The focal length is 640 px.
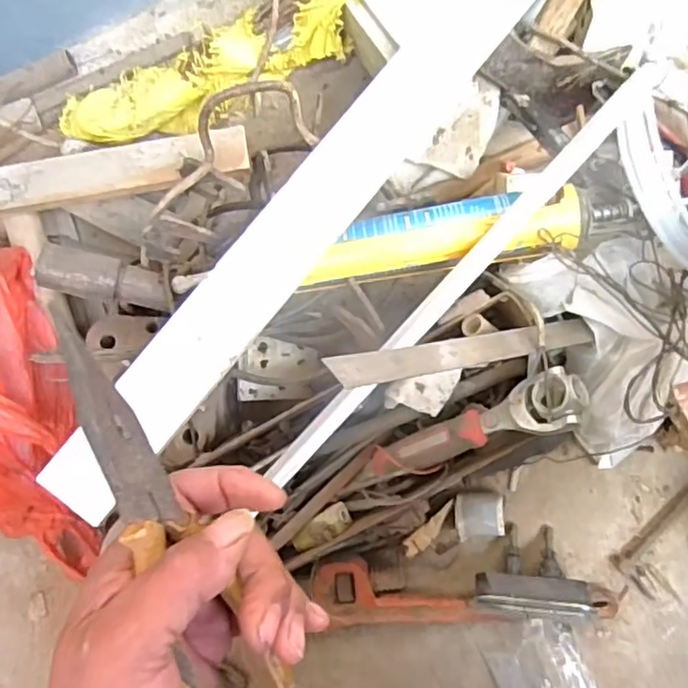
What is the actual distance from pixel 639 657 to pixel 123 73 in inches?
29.28

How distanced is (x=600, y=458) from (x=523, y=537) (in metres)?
0.100

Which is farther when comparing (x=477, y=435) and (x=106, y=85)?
(x=106, y=85)

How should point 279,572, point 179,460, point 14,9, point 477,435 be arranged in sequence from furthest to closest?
1. point 14,9
2. point 179,460
3. point 477,435
4. point 279,572

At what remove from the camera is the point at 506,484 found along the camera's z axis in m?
0.599

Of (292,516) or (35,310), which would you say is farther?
(35,310)

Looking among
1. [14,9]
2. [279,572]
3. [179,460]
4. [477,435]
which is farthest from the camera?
[14,9]

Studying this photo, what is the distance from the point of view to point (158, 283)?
546 millimetres

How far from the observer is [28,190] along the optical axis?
1.866 ft

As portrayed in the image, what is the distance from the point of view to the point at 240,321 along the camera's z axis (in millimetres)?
458

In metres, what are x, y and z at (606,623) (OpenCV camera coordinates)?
(0.236, 0.253, 0.575)

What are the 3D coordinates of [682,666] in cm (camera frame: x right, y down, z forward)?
(30.3, 29.0, 57.0)

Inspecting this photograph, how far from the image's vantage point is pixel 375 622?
0.573 meters

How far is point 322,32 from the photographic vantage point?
1.951 ft

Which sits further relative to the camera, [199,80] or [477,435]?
[199,80]

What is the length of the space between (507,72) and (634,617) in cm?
49.3

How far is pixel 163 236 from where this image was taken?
0.520 metres

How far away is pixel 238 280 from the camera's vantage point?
0.462 metres

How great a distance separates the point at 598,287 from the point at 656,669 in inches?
13.75

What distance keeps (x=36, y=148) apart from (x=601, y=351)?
0.586 meters

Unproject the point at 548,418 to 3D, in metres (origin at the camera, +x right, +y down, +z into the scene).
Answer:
(0.148, 0.055, 0.465)

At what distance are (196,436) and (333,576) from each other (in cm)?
17.3

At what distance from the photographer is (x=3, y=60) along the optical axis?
66.3 cm
